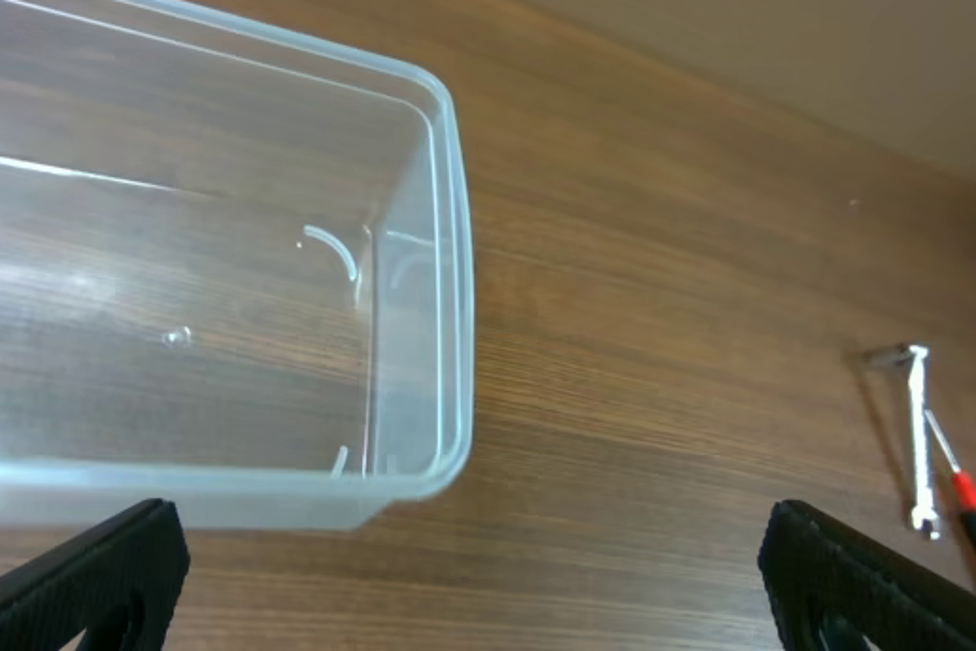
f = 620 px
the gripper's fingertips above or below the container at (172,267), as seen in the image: below
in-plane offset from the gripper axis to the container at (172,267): 14.2 cm to the left, 3.4 cm down
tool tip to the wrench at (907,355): 42.5 cm
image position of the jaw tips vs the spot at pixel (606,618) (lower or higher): higher
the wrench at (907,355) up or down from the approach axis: down
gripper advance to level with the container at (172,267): 19.3 cm
